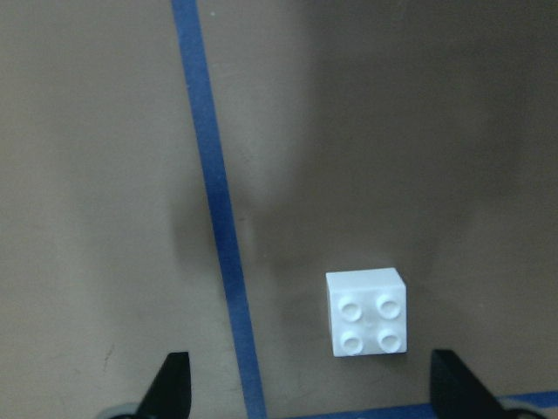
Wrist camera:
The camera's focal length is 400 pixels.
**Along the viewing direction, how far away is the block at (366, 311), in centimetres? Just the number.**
17

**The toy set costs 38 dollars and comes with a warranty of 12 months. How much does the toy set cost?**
38 dollars

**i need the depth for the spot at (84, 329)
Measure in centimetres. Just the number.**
19

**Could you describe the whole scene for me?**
A small white studded toy block sits on a plain brownish-grey surface marked with blue lines. Dark gripper fingers show at the bottom edge, and soft shadows fall across the surface.

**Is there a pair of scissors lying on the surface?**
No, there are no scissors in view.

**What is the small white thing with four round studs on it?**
It looks like a white toy building block.

